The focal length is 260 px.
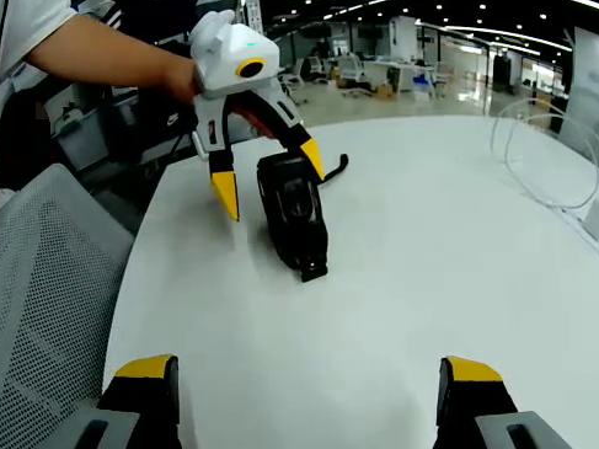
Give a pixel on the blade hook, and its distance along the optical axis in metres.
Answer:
(311, 274), 0.215 metres

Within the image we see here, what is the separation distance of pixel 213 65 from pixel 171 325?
226 millimetres

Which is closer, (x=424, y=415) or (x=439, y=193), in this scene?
(x=424, y=415)

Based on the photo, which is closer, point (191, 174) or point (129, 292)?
point (129, 292)

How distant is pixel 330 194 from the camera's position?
12.54 inches

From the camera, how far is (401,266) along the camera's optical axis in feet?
0.706

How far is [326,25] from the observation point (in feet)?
14.011

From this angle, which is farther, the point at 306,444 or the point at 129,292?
the point at 129,292

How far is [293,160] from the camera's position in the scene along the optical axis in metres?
0.212

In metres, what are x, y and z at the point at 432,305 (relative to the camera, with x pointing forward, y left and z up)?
(0.178, -0.104, -0.063)

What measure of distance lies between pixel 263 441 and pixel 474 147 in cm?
55.2

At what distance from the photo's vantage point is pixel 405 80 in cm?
380.7

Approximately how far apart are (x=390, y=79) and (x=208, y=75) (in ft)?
15.423

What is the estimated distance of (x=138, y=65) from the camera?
0.719 feet

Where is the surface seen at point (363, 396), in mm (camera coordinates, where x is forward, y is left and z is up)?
(134, -39, -108)

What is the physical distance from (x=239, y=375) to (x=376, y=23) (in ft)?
19.845

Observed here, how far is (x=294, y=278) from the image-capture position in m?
0.221

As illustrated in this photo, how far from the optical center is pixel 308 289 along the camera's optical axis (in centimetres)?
21.0
